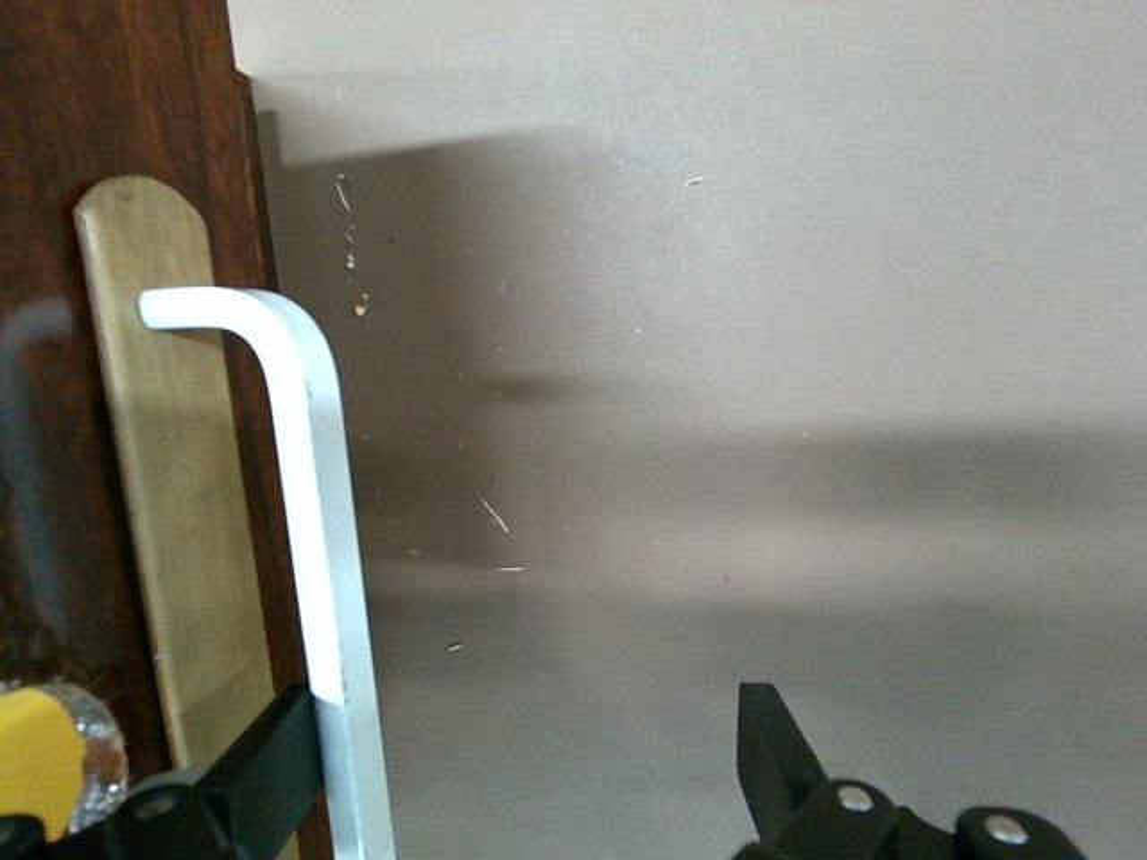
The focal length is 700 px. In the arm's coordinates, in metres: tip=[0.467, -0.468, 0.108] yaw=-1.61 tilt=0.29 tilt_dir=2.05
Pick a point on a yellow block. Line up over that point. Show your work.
Yellow block: pixel (42, 748)
Spot straight below the gripper: (626, 530)
Offset right in the picture ≈ -0.076 m
Offset up in the picture ≈ 0.016 m, ignoring height (the point only appears below the landing spot because of the viewpoint)
Picture right, in the arm's axes = (cos(yaw), sin(yaw)) = (cos(-1.61), sin(-1.61)) = (-0.039, -0.999)
Picture up, in the arm's axes = (-sin(yaw), cos(yaw)) = (0.999, -0.039)
Move = offset right × picture right + offset up × picture up = -0.076 × (-0.039, -0.999) + 0.016 × (0.999, -0.039) = (0.019, 0.075) m
New position = tip + move = (0.467, -0.468) + (0.019, 0.075) = (0.486, -0.393) m
Length of the move = √(0.019² + 0.075²) = 0.077 m
Lined up already (within 0.02 m)? 0.077 ≥ 0.02, so no
